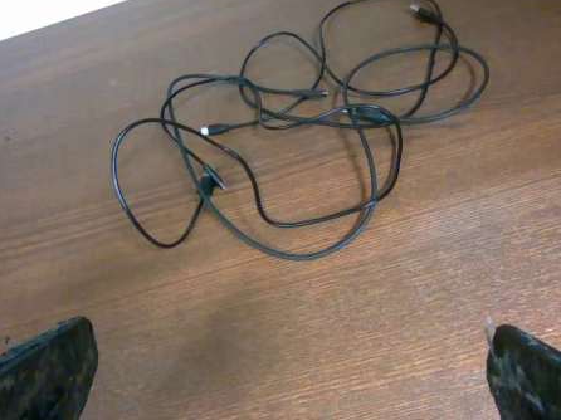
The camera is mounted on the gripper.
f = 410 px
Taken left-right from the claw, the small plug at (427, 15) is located 14 centimeters right.
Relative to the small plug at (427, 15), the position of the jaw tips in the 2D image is lower.
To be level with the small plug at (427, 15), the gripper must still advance 42 centimeters.
